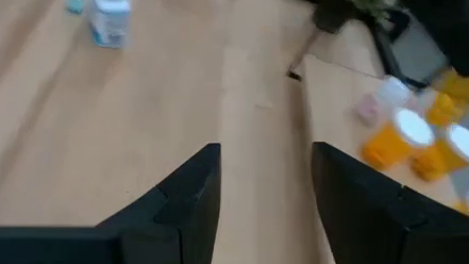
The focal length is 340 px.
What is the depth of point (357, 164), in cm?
8.7
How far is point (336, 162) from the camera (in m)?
0.088
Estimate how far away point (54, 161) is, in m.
0.317
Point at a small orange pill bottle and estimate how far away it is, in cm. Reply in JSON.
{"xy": [404, 136], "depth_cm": 34.8}
